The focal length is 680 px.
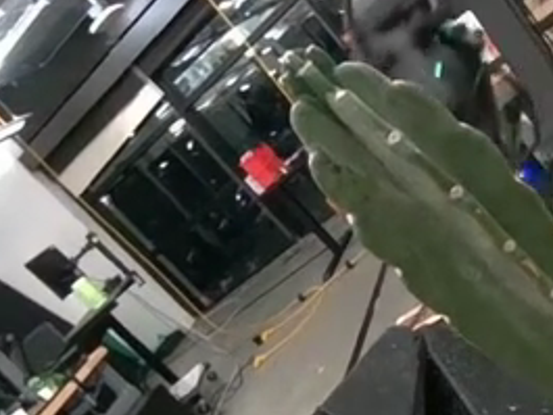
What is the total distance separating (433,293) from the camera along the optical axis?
28.4cm

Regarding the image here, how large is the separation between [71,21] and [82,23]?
7.0 cm

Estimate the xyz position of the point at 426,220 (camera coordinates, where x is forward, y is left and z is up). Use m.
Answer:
(0.277, -0.063, -0.005)

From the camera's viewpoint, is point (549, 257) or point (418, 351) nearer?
point (418, 351)

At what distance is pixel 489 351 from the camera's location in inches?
11.43

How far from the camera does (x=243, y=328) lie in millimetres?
5224

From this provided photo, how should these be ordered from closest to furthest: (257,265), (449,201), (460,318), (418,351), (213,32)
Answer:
(418,351), (449,201), (460,318), (213,32), (257,265)

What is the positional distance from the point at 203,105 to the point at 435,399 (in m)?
4.83

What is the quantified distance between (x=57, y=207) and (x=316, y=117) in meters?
5.06

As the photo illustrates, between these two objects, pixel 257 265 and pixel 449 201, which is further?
pixel 257 265

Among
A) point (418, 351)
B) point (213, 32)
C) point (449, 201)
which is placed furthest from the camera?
point (213, 32)

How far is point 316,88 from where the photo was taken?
272mm

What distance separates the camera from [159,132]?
4.95 m

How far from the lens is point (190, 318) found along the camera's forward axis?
5.19 metres

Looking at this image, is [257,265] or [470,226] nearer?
[470,226]

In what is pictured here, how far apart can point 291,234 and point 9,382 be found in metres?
2.21

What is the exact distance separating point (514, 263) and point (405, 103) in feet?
0.26

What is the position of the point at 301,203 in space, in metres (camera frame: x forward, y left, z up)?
(5.075, -0.204, 0.026)

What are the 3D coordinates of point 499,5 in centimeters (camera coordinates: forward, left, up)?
(64.7, -21.9, 19.8)

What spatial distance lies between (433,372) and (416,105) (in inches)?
7.80

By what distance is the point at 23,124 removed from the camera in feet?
16.91

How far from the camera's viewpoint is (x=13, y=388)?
369.5 cm

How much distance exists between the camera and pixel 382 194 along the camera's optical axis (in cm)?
27.7
